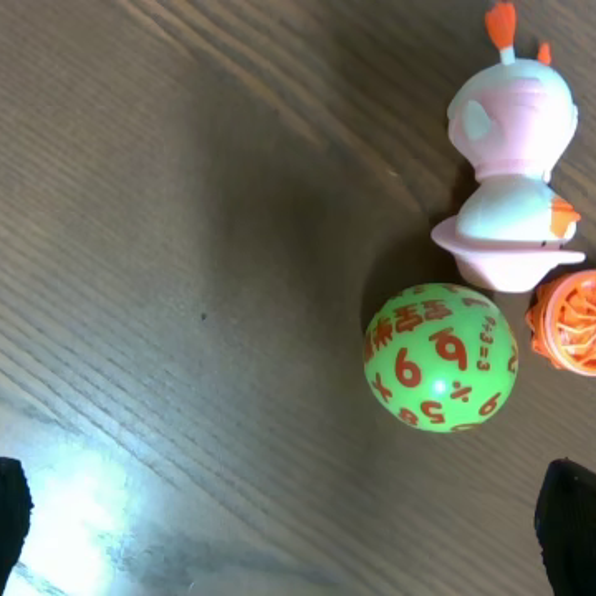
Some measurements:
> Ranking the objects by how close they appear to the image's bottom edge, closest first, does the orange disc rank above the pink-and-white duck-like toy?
yes
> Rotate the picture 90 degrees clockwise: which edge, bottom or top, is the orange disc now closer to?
bottom
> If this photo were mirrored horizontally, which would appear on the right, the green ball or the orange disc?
the green ball
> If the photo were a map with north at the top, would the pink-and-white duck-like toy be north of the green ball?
yes
